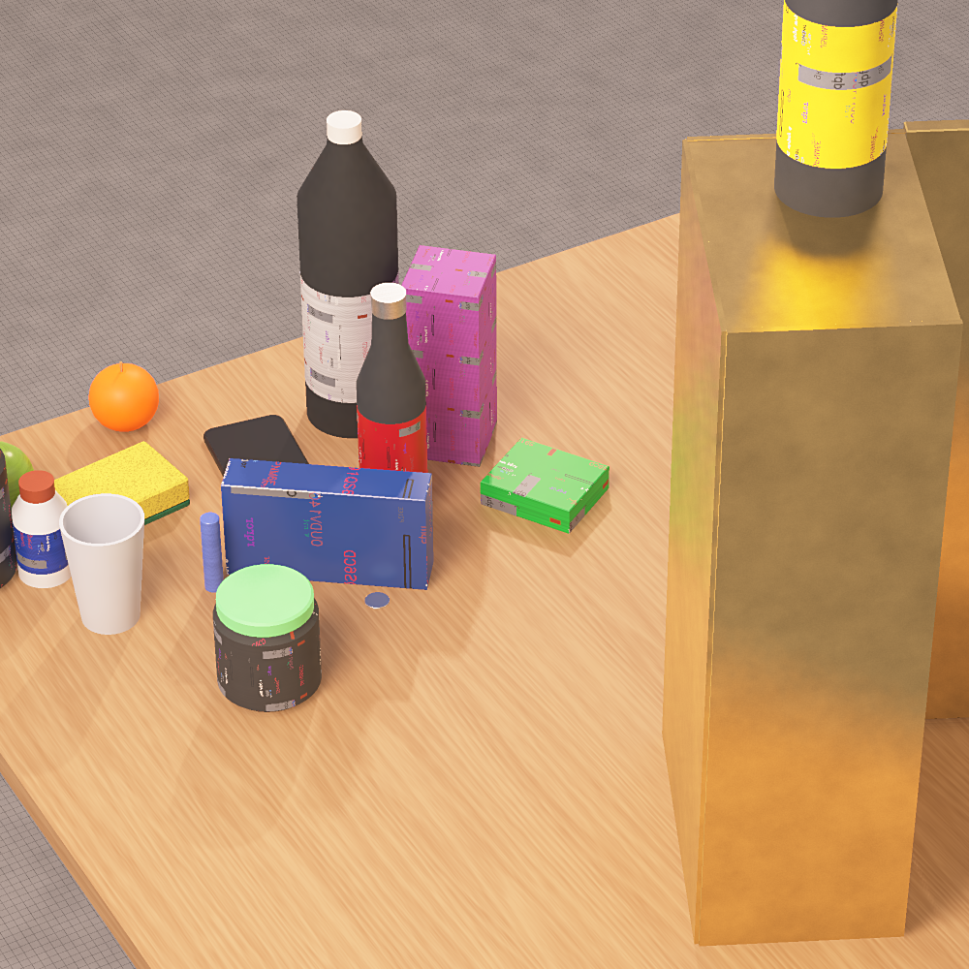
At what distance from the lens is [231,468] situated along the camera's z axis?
2.905 meters

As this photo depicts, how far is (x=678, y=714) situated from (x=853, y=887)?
193 mm

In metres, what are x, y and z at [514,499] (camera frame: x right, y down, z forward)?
(0.026, 0.013, 2.999)

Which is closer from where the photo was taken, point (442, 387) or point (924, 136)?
point (924, 136)

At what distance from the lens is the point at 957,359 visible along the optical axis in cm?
226.7

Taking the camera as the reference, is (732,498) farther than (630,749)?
No

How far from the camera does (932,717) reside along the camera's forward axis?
9.143 feet

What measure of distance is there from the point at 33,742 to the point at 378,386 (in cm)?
42.5

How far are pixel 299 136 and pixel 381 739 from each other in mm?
2485

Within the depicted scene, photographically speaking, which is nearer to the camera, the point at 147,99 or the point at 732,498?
the point at 732,498

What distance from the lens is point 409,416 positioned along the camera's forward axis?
2926 millimetres

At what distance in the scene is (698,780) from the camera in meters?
2.510

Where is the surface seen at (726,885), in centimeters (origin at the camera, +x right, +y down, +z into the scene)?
(18.1, 30.0, 254.9)

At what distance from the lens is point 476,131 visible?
515.0cm

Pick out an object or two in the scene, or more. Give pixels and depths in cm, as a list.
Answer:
- box (454,349): 299.4 cm

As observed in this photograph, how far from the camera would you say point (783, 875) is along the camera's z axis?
8.356 feet

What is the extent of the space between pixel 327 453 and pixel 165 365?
1617 millimetres

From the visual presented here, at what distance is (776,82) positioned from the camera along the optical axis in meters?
5.258
